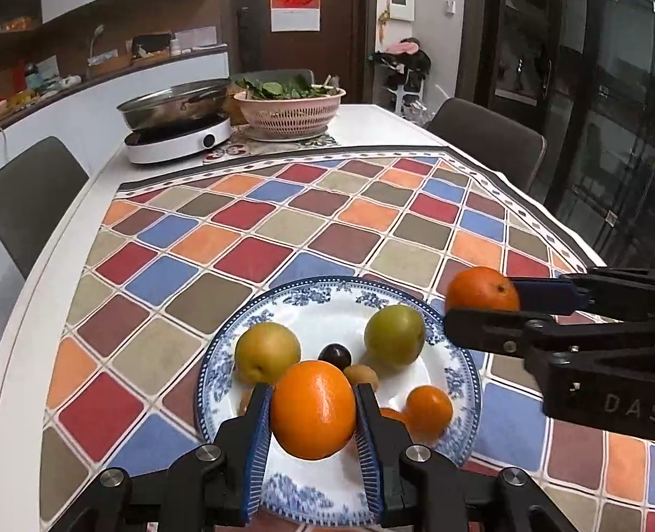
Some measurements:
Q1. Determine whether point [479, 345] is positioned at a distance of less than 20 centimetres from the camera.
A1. Yes.

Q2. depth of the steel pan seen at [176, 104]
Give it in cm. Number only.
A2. 53.8

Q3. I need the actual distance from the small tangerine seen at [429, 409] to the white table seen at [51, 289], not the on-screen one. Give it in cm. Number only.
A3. 45.5

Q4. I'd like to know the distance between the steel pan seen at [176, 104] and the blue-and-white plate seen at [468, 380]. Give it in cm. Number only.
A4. 65.3

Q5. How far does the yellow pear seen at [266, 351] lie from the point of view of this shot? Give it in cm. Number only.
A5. 21.2

